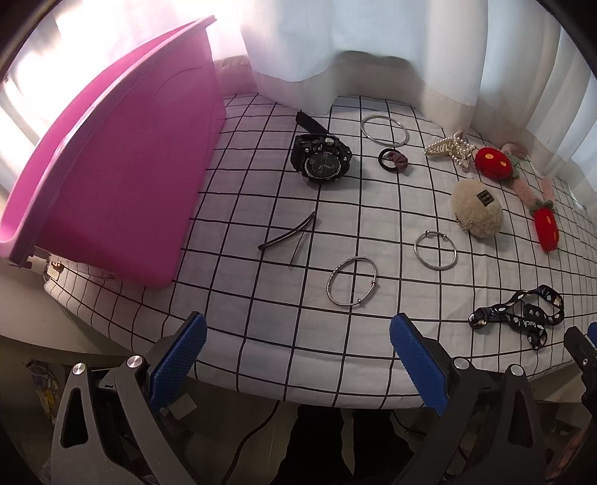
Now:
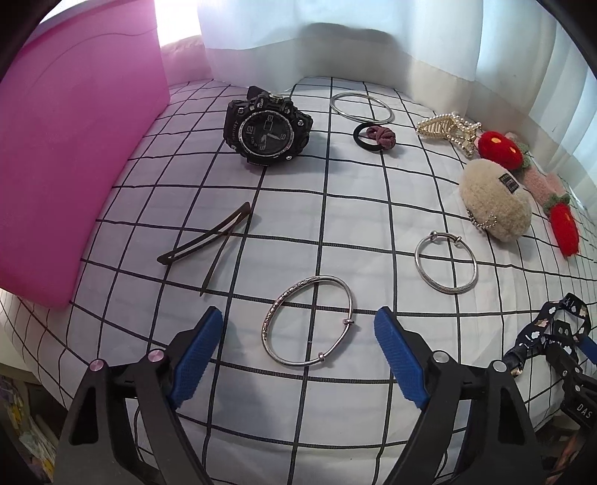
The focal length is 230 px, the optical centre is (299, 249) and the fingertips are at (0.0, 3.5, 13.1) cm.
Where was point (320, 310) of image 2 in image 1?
[358, 275]
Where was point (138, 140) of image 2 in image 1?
[210, 153]
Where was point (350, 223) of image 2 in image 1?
[375, 225]
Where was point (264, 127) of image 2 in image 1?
[321, 160]
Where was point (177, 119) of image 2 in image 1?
[239, 135]
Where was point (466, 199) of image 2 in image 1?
[454, 207]
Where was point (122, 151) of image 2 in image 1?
[200, 164]
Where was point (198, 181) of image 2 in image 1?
[273, 193]
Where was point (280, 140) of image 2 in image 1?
[331, 168]
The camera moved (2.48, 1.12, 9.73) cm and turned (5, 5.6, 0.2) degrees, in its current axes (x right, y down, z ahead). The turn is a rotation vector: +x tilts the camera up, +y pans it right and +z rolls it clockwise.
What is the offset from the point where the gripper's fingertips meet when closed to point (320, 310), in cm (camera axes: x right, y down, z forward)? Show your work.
In image 1: (358, 275)
Lens distortion: too large to triangulate
Depth ~ 12.2 cm
Right of the camera = (x - centre x) * depth / focal length = (320 - 299) * 12.2 / 230 = 1.1 cm
Down from the camera = (y - centre y) * depth / focal length = (310 - 249) * 12.2 / 230 = 3.2 cm
Offset = (right, down, depth) - fingertips = (1.1, 3.2, 12.2) - (0.0, 3.5, 13.1) = (1.1, -0.3, -0.9) cm
Would the fingertips close on that exact spot? yes
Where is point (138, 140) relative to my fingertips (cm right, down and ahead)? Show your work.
In image 1: (210, 153)
Lens distortion: too large to triangulate
Depth ~ 18.9 cm
Right of the camera ~ -18.1 cm
Down from the camera ~ -12.3 cm
Offset = (right, down, depth) - fingertips = (-18.1, -12.3, 18.9) - (0.0, 3.5, 13.1) = (-18.1, -15.8, 5.8) cm
Would the fingertips close on that exact spot? no
